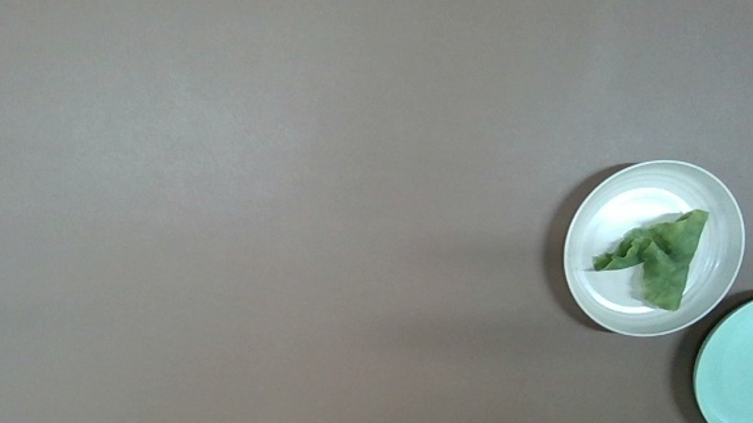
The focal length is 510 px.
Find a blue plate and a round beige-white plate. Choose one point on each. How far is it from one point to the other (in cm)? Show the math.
Blue plate: at (724, 357), depth: about 60.1 cm
Round beige-white plate: at (661, 189), depth: about 56.4 cm
Difference in the image plane: about 21.7 cm
Depth difference = 60.1 - 56.4 = 3.7 cm
Distance = sqrt(difference in the image plane^2 + depth difference^2) = sqrt(21.7^2 + 3.7^2) = 22.0 cm
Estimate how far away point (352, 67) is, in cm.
55.7
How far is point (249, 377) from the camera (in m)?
0.625
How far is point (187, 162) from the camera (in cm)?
57.9
